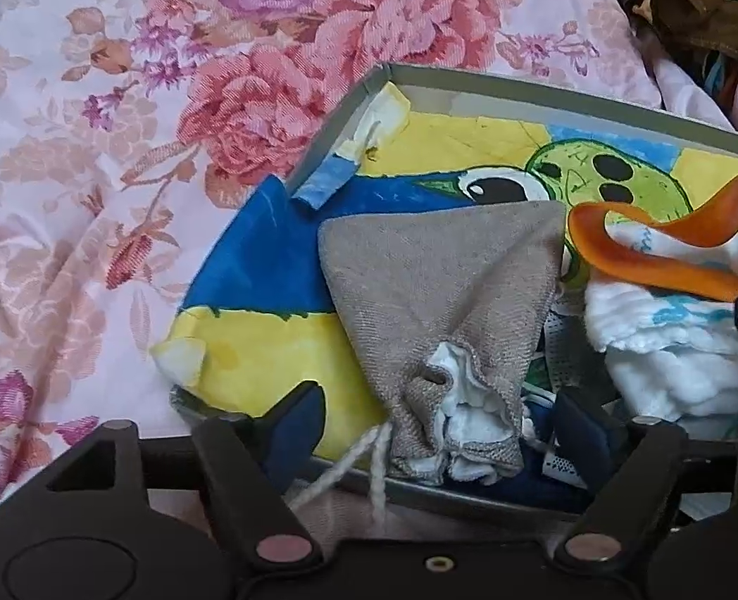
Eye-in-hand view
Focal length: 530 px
farther from camera (the shallow grey box at (610,111) vs the grey drawstring pouch at (441,292)):
shallow grey box
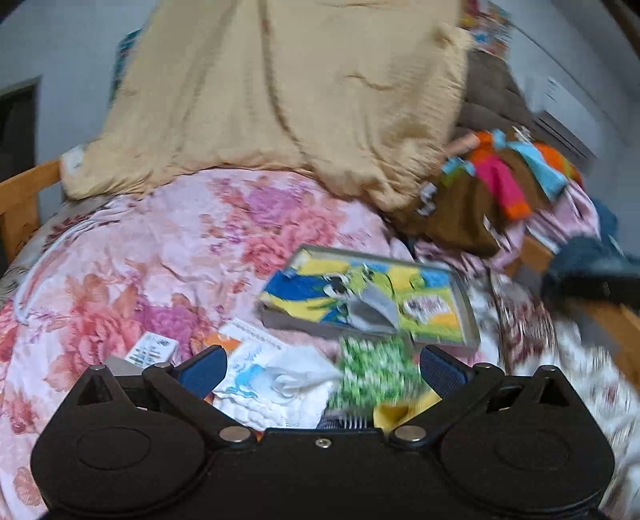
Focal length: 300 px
farther from camera (the small printed box at (152,348) vs point (178,165)):
point (178,165)
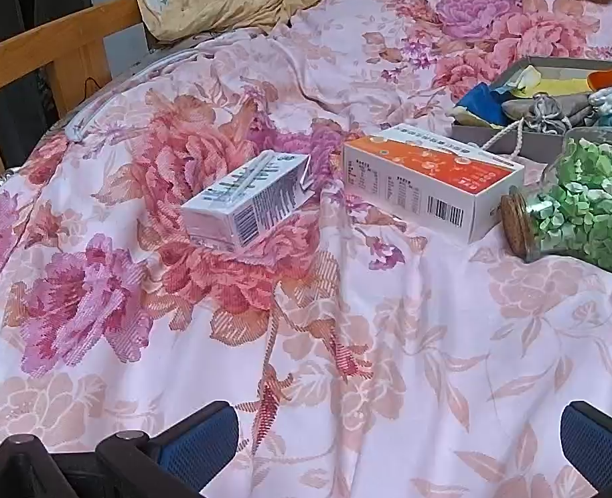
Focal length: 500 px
farther from camera (the floral sheet at (394,360) vs point (188,112)):
point (188,112)
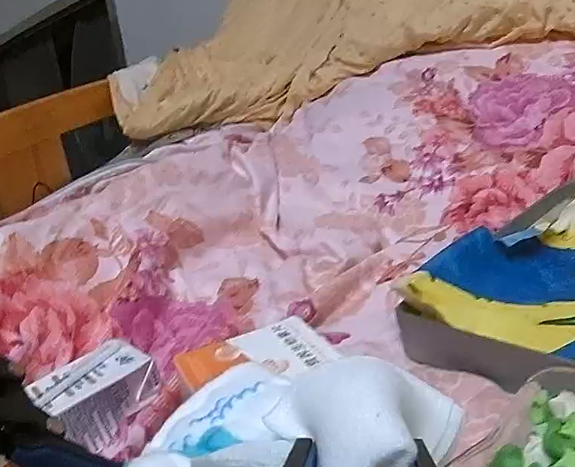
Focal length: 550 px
farther from camera (point (93,412) vs the plain white towel at (358,435)):
point (93,412)
